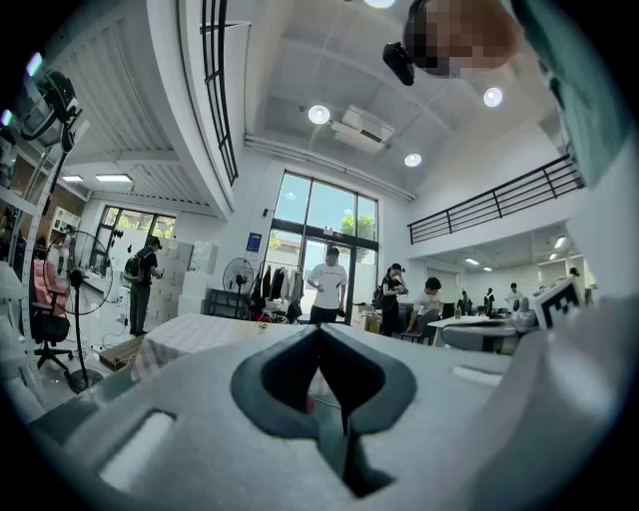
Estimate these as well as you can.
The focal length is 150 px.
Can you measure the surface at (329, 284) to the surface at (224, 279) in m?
~2.32 m
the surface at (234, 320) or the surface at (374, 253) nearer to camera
the surface at (234, 320)
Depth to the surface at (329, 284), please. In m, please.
~2.20 m
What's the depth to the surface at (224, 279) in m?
~2.89 m
